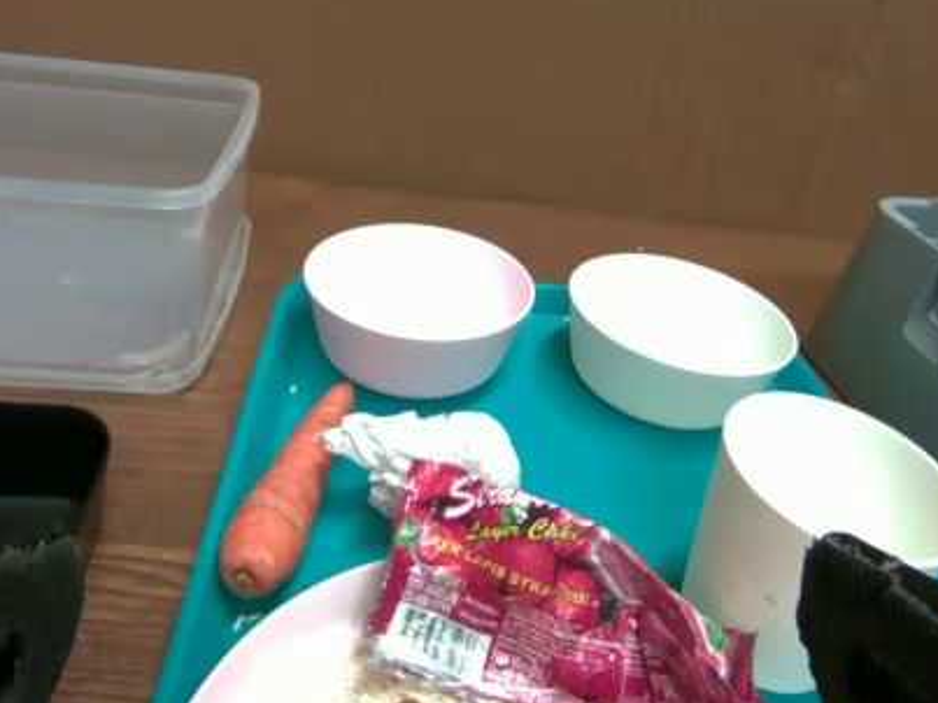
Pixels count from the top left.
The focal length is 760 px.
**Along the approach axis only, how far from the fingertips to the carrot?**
149 mm.

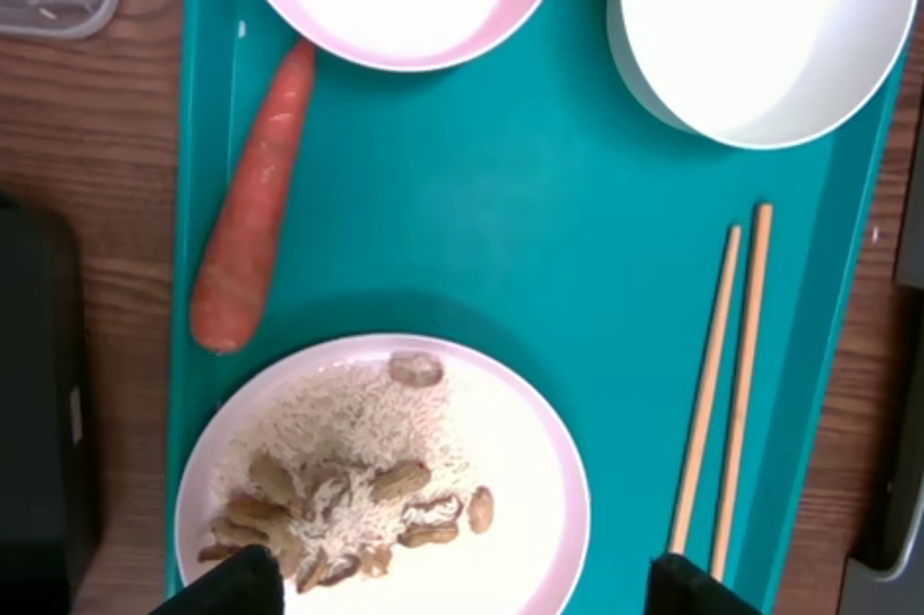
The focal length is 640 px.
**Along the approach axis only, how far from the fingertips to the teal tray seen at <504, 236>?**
210 mm.

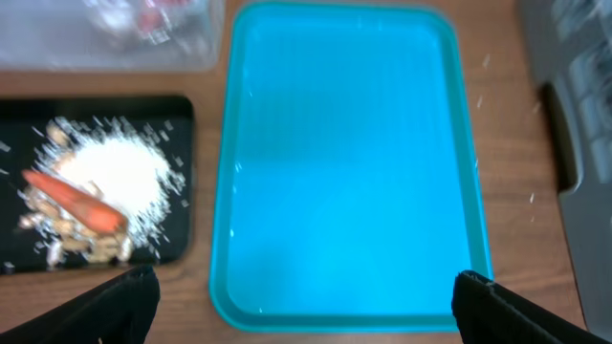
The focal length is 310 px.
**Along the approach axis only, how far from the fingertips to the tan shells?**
182 mm.

